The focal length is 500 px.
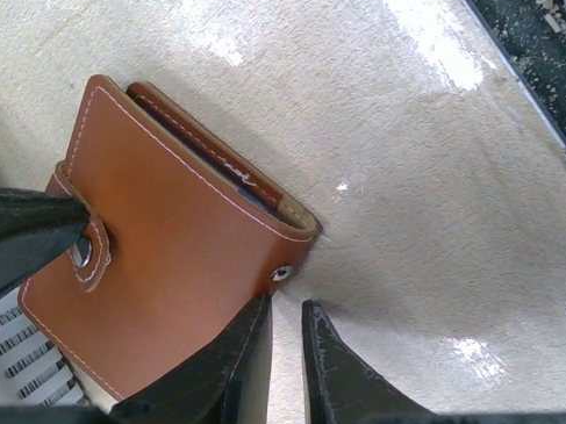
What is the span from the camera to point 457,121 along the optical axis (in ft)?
0.386

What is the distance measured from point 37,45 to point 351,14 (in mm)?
108

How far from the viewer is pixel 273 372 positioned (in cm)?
17.0

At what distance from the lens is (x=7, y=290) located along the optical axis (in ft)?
0.500

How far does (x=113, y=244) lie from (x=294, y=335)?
0.065m

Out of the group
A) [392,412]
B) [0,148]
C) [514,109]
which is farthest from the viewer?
[0,148]

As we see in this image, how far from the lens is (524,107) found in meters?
0.110

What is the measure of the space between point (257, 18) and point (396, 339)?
0.098m

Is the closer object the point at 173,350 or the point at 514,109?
the point at 514,109

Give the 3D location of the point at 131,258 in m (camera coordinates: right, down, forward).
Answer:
(-0.047, 0.015, 0.160)

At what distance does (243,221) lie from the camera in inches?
5.42

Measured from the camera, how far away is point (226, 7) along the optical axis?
0.442 feet

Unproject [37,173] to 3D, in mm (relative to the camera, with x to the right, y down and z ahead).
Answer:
(-90, -14, 190)

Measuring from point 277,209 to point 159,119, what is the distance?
0.145 ft

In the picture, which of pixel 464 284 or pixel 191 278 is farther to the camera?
pixel 191 278

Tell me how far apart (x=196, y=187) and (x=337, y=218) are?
0.040 m

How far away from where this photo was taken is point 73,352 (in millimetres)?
184

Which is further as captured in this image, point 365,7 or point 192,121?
point 192,121

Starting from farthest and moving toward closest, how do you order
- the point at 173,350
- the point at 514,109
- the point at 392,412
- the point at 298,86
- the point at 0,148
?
the point at 0,148 > the point at 173,350 > the point at 298,86 > the point at 514,109 > the point at 392,412

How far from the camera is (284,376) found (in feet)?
0.552

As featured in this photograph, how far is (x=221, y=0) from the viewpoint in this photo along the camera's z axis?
0.135 meters

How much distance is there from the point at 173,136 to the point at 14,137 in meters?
0.077

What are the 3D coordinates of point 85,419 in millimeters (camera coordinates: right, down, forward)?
(-13, 14, 34)
